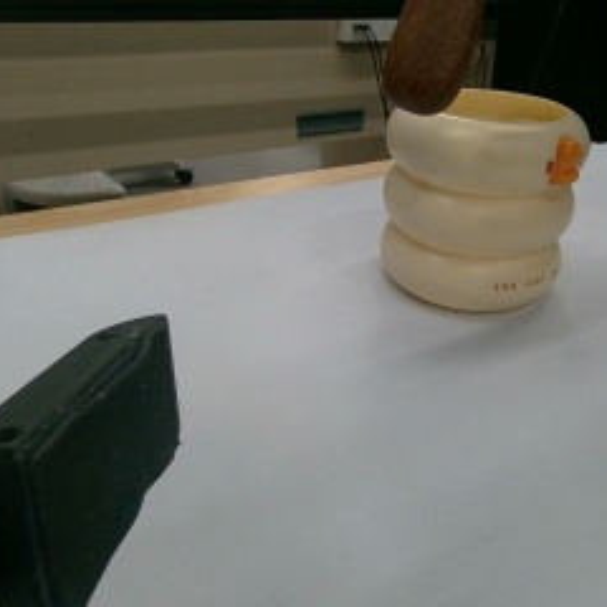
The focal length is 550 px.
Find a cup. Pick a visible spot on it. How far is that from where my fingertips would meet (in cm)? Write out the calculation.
Where the fingertips would meet: pixel (414, 340), depth ≈ 11.4 cm
Cup: pixel (479, 211), depth ≈ 26.0 cm
Ahead = object depth − fingertip depth = 26.0 − 11.4 = 14.6 cm
Right of the fingertips ≈ 4.3 cm
Down from the fingertips ≈ -5.2 cm
Total distance = √(ahead² + right² + down²) = √(14.6² + 4.3² + (-5.2)²) = 16.1 cm
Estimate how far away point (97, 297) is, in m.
0.292
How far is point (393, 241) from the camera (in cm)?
30.0
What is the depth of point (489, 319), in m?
0.290
